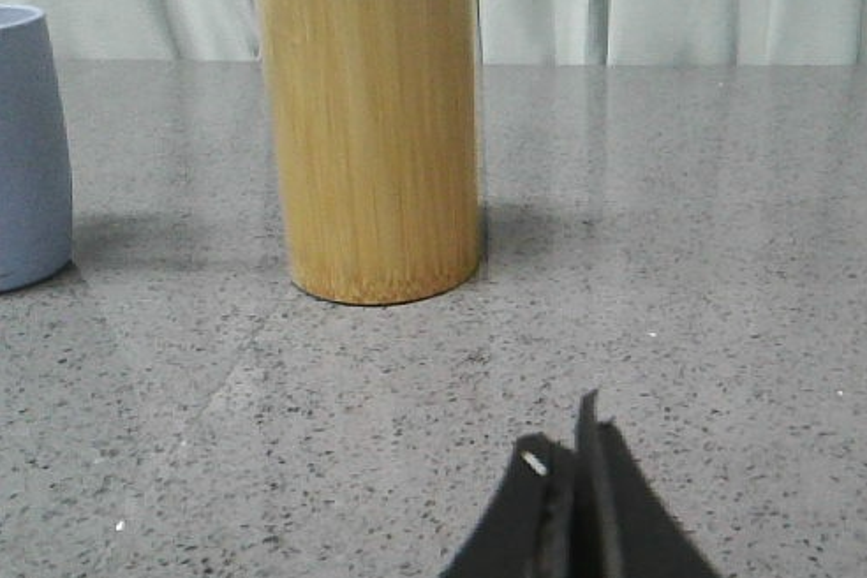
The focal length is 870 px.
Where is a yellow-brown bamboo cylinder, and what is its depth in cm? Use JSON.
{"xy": [367, 23], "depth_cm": 30.1}
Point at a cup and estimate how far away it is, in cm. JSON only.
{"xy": [34, 164], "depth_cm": 34.6}
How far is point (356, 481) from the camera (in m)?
0.249
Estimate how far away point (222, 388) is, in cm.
29.4
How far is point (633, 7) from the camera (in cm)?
72.7
